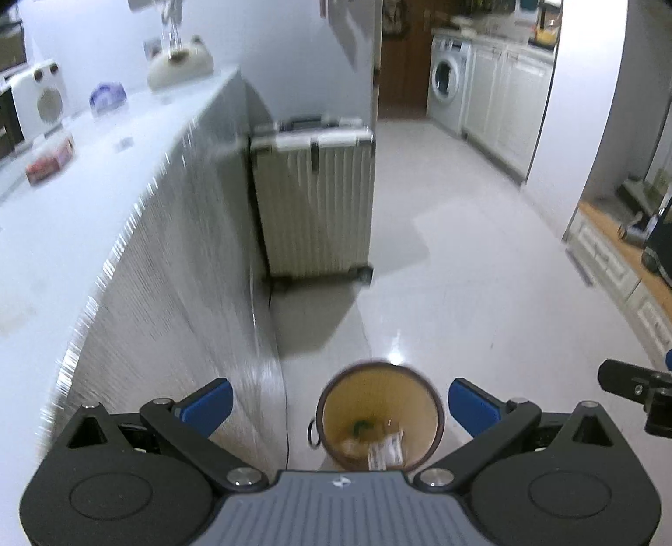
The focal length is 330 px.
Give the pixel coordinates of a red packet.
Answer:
(50, 159)

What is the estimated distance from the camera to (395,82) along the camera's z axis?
266.6 centimetres

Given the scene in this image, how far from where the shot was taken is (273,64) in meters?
0.818

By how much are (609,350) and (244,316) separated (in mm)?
1290

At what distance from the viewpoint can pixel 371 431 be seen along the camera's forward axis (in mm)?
678

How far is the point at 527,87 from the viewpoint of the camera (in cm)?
141.5

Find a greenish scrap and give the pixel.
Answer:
(361,426)

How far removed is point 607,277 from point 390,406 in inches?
48.03

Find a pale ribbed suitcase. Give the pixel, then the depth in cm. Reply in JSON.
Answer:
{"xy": [315, 205], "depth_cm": 93.3}

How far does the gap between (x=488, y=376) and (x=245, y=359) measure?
75.9 cm

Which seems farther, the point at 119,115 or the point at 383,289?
the point at 383,289

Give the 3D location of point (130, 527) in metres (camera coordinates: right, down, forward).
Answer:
(-0.036, 0.042, 0.035)

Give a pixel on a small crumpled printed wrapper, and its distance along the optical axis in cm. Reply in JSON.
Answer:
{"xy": [387, 452], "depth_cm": 68.2}

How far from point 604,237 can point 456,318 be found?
88.4cm

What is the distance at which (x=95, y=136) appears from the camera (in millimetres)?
390

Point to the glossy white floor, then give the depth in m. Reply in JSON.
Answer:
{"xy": [451, 271], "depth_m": 1.223}

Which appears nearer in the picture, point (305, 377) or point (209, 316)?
point (209, 316)

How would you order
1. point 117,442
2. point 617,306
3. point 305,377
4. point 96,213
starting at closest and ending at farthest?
point 117,442 → point 96,213 → point 305,377 → point 617,306

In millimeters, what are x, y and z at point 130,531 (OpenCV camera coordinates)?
(-36, 43, 34)

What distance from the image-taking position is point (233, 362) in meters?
0.380

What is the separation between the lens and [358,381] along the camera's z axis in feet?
2.178

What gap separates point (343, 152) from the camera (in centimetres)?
82.8

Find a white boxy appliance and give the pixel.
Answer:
(40, 100)
